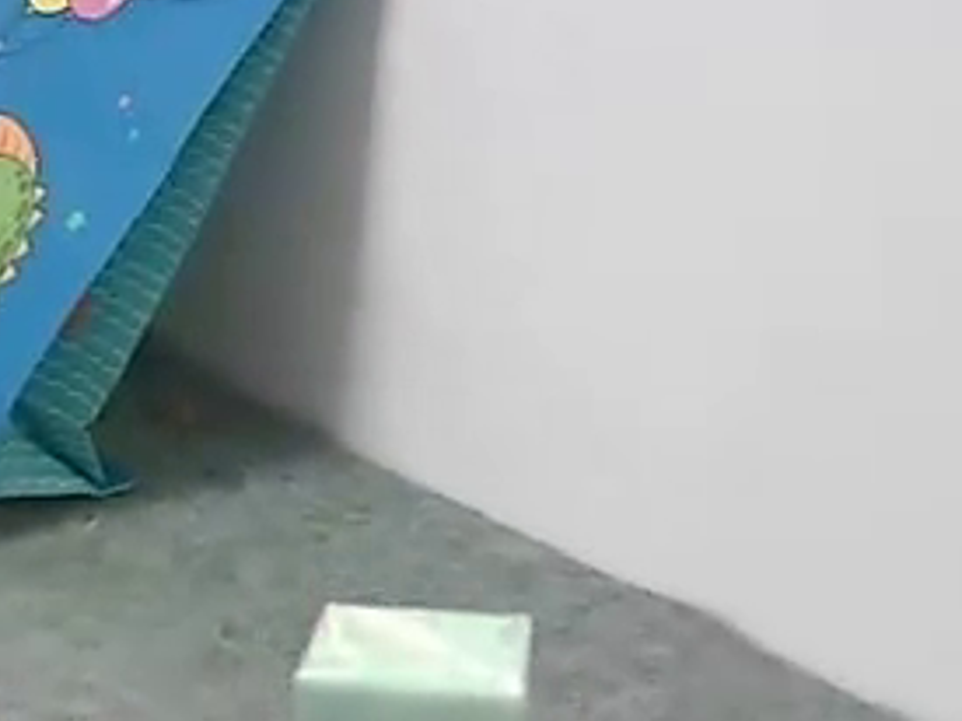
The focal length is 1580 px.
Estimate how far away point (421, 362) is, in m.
0.610
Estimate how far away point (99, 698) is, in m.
0.464
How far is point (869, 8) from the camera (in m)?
0.455
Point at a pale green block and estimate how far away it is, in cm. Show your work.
Location: (407, 691)
Endpoints: (294, 694), (525, 707)
Size in pixels = sqrt((525 - 294)**2 + (707 - 694)**2) = 231 px
Actual size ~ 1.7 cm
Depth = focal length * actual size / size in pixels = 1580 * 1.7 / 231 = 11.6 cm
